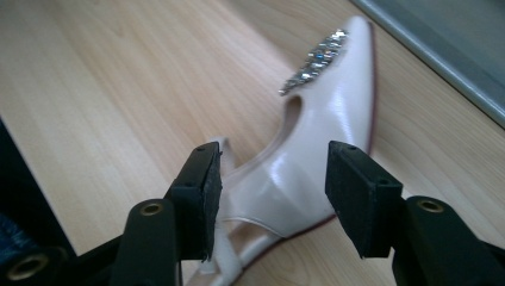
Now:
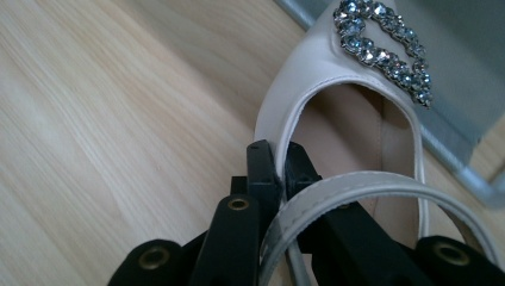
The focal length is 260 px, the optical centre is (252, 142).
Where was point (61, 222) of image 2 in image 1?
[163, 151]
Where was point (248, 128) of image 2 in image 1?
hidden
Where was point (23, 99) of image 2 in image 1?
[141, 62]
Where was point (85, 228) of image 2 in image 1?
[180, 157]
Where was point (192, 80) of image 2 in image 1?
[268, 50]
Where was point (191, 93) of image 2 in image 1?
[267, 60]
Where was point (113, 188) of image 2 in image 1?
[203, 129]
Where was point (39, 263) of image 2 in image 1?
[146, 180]
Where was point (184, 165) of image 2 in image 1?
[260, 114]
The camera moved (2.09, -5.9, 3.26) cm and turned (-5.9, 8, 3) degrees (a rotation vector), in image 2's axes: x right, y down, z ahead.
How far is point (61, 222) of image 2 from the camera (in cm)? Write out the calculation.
In image 1: (163, 151)
Lens distortion: small
Corrected for the turn = (163, 151) rotated by (5.9, -8, -3) degrees = (120, 130)
Parallax in y = 130 - 222 = -92 px
Pixels from centre = 130 - 142 = -12 px
Depth = (focal length · move down - pixels from centre · move ahead) / parallax = (260 · (-5.9) - (-12) · 3.26) / (-92) = (-1534 - (-39.12)) / (-92) = -1494.88 / (-92) = 16.2 cm
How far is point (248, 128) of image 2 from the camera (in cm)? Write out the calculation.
In image 1: hidden, so can't triangulate
Depth by eye ≈ 18.1 cm
